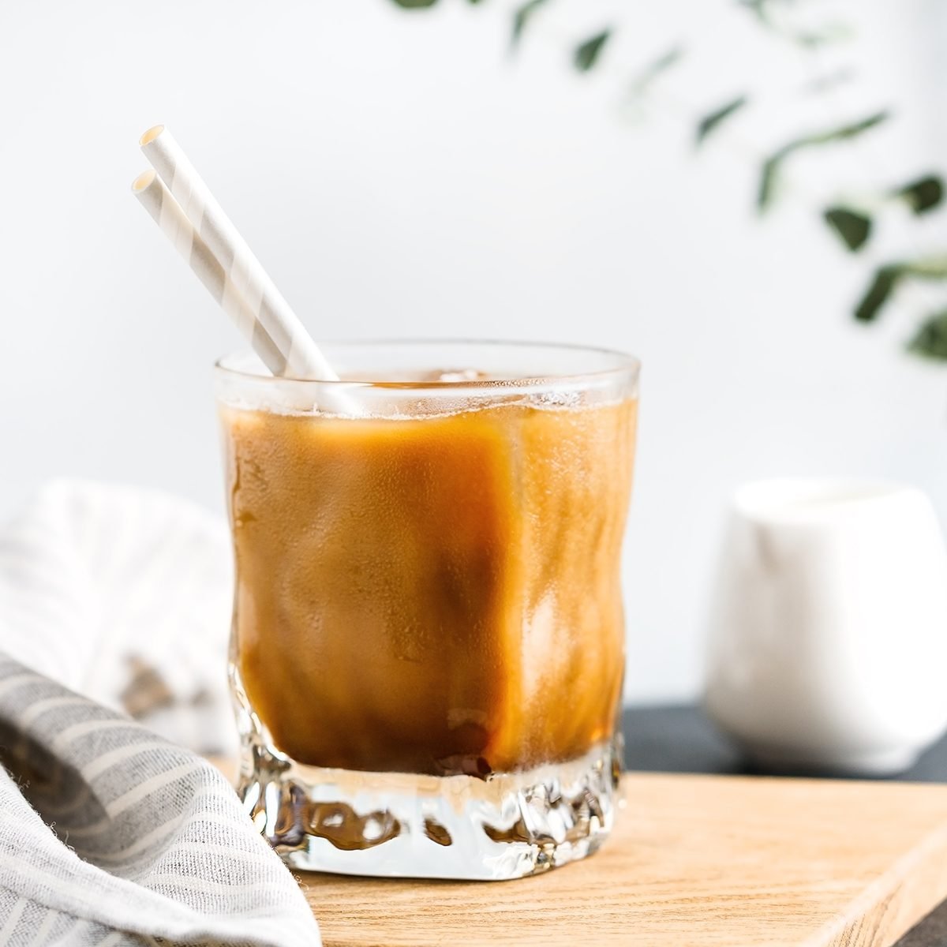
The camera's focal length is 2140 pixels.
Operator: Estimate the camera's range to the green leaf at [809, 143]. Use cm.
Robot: 59.0 cm
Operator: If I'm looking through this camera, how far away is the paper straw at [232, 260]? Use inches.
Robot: 15.9 in
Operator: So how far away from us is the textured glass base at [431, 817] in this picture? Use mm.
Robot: 414 mm
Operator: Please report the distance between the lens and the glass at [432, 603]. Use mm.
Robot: 409 mm
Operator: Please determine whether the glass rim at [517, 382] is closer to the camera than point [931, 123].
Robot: yes
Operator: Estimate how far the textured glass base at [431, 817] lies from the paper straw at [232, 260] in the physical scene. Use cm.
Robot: 11.4 cm
